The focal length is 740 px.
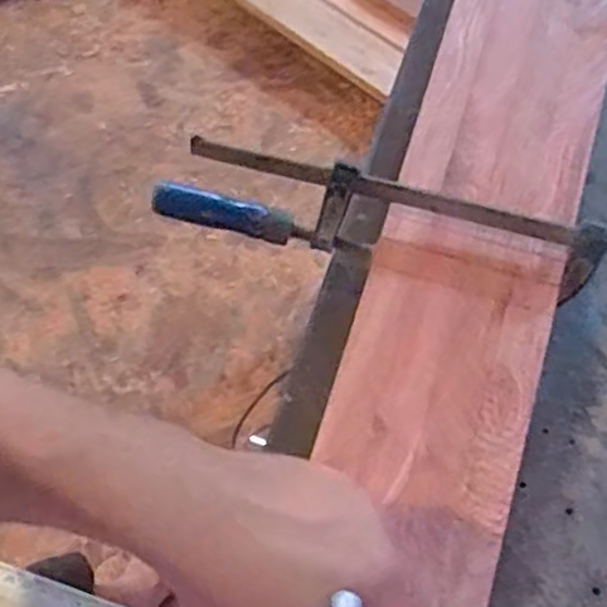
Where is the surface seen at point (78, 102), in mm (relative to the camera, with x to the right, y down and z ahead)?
(-474, -423, 1550)

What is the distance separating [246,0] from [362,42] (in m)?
0.294

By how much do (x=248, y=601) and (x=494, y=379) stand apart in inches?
8.63

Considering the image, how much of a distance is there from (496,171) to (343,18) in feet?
3.855

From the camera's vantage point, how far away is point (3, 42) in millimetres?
1590

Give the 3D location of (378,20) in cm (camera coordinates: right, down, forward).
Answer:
(15.2, -57.4, 151.8)

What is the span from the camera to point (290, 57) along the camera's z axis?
1592mm

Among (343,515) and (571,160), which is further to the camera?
(571,160)

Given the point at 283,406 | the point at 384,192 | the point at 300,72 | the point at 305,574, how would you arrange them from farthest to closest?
the point at 300,72 > the point at 283,406 > the point at 384,192 > the point at 305,574

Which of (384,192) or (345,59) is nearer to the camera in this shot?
(384,192)

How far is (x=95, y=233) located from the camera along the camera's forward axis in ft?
4.736

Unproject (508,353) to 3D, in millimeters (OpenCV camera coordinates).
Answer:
(120, 29, 438)

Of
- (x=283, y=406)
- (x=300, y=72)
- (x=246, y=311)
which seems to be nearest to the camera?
(x=283, y=406)

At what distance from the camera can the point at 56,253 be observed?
1451 mm

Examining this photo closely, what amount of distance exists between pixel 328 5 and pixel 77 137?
594mm

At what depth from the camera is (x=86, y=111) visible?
1.531 m

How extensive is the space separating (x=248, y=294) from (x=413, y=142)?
94.8 centimetres

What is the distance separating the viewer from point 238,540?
273 millimetres

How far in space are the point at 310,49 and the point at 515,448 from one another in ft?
4.309

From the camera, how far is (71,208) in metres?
1.473

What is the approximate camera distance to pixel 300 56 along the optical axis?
1.584m

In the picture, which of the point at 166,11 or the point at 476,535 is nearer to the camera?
the point at 476,535

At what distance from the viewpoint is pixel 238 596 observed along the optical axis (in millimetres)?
270
